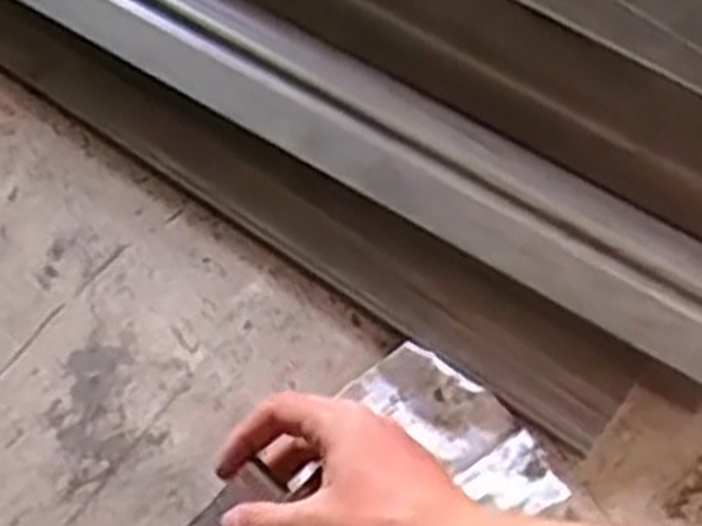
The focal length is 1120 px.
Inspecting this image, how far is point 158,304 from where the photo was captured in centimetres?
65.1

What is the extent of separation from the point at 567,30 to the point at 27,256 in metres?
0.340

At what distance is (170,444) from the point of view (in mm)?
623

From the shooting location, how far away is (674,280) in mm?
604

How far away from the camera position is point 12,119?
703mm

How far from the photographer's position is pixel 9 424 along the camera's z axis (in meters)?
0.633

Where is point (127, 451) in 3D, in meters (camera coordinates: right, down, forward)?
(-0.124, 0.104, 0.622)

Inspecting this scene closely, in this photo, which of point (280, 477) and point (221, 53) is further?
point (221, 53)

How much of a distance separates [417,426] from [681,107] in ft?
0.749

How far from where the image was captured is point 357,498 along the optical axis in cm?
48.3

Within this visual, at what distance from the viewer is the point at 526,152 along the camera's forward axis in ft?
2.089

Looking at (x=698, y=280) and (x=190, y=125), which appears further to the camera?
(x=190, y=125)

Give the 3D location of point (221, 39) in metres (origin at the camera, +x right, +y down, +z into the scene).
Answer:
(-0.077, -0.133, 0.667)

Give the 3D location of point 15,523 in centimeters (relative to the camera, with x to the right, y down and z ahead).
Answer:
(-18.3, 14.2, 61.4)

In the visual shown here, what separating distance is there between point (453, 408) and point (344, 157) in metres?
0.153

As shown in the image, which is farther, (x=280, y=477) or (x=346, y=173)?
(x=346, y=173)

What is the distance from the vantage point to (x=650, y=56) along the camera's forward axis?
620mm

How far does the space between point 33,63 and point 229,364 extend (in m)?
0.232

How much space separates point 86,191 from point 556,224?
0.283 metres

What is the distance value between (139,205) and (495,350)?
0.231 m

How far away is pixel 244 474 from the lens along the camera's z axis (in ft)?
1.786
